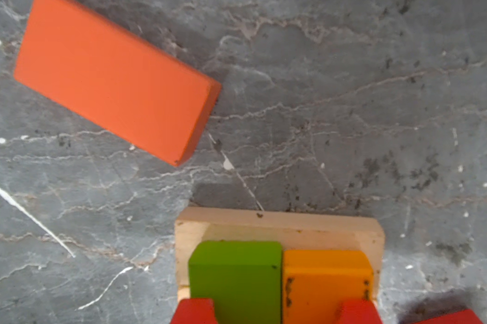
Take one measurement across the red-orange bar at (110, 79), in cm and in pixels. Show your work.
Physical size ≈ 3.1 cm
Opposite edges: (88, 120), (135, 35)
Size in the image = √((135 - 88)² + (120 - 35)²) = 97 px
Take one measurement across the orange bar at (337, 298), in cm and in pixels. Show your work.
Physical size ≈ 2.8 cm
Opposite edges: (283, 298), (371, 299)
Size in the image = √((371 - 283)² + (299 - 298)²) = 88 px
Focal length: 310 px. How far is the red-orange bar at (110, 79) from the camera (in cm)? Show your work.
Depth = focal length · physical size / size in the image = 310 · 3.1 / 97 = 9.9 cm
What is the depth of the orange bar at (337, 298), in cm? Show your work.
Depth = focal length · physical size / size in the image = 310 · 2.8 / 88 = 9.9 cm
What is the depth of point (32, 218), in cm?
12.8
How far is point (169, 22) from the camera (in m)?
0.110
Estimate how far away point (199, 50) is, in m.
0.111
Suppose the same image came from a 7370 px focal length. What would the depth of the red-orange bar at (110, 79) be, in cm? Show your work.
Depth = focal length · physical size / size in the image = 7370 · 3.1 / 97 = 235.5 cm
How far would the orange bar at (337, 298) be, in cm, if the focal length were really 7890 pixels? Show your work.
Depth = focal length · physical size / size in the image = 7890 · 2.8 / 88 = 251.0 cm
